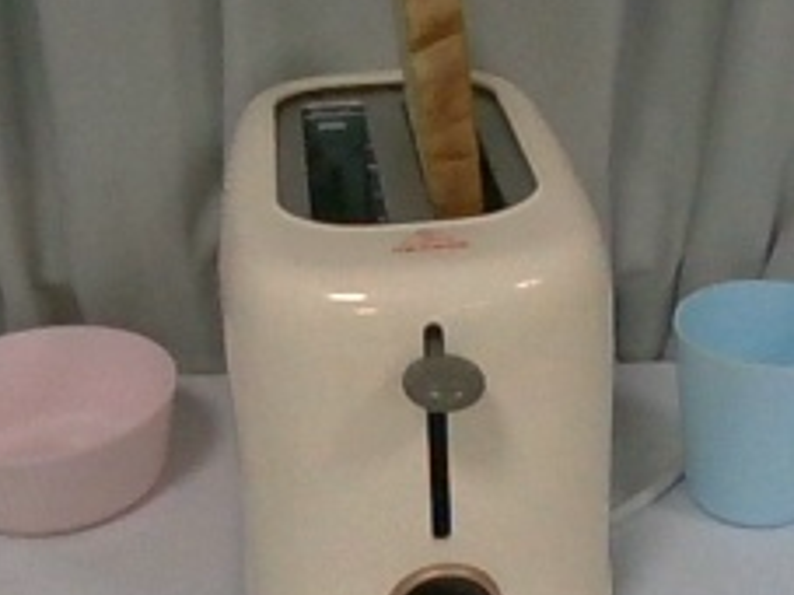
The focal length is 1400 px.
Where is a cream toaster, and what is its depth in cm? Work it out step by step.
Pixel: (417, 355)
Endpoints: (232, 376), (610, 376)
Apparent size = 610 − 232 = 378 px
Physical size ≈ 12.1 cm
Depth = focal length × physical size ÷ apparent size = 1400 × 12.1 ÷ 378 = 44.8 cm
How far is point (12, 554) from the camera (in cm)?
57.4
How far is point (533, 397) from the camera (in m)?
0.437
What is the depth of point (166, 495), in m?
0.607
